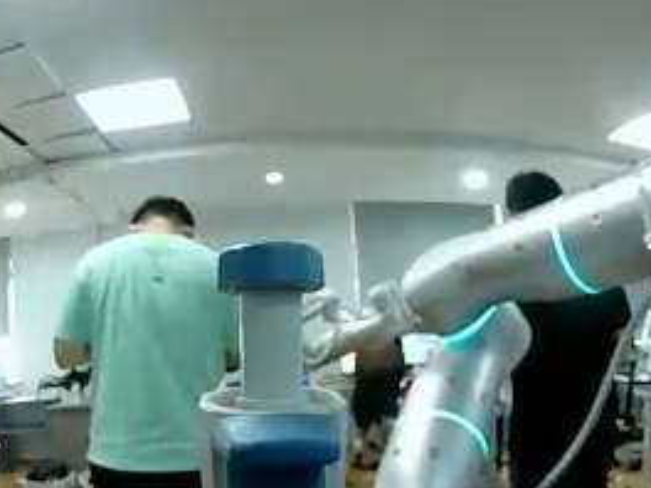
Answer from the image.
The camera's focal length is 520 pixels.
pixel x=590, y=57 distance to camera: 2.63 metres.
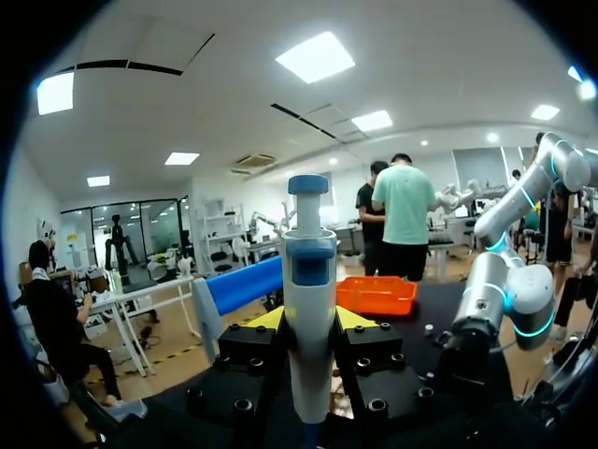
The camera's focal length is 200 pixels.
pixel x=273, y=102 distance to camera: 2.09 metres.
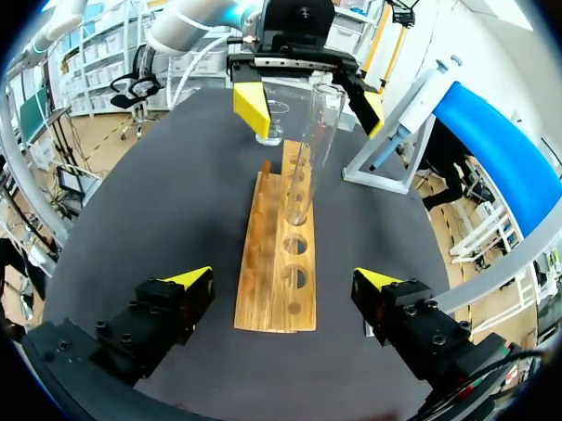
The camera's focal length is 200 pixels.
pixel x=291, y=104 distance to camera: 0.58 metres.
